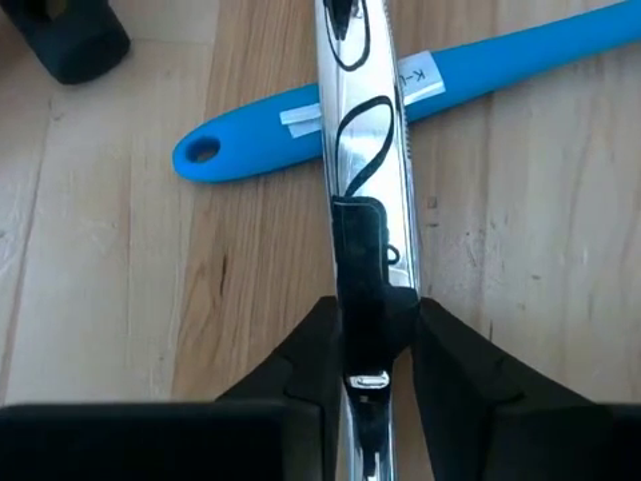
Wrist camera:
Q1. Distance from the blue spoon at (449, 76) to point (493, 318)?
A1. 5.7 centimeters

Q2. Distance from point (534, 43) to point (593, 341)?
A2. 7.1 centimeters

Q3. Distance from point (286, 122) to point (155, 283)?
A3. 5.2 centimeters

